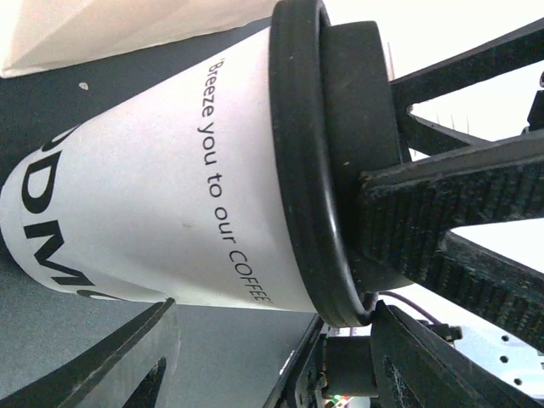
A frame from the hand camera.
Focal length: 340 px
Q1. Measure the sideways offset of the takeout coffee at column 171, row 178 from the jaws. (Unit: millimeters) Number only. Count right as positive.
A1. -22

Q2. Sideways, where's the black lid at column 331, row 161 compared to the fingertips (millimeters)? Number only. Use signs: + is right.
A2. +10

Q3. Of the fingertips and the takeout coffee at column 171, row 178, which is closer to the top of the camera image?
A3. the takeout coffee at column 171, row 178

